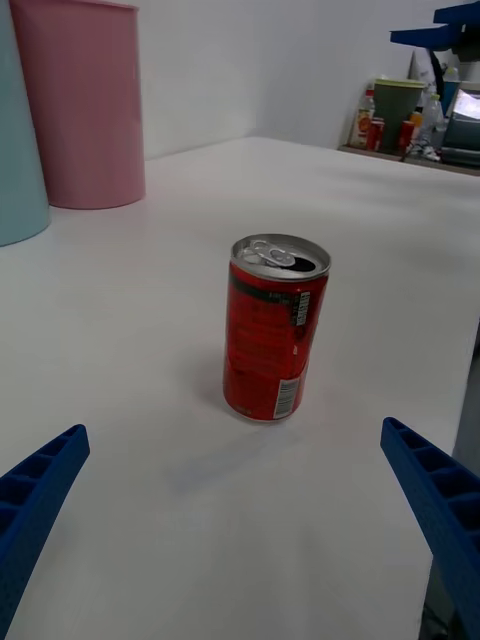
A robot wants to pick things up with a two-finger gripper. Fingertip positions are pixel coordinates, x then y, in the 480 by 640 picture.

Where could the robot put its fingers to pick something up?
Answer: [[209, 295], [341, 311]]

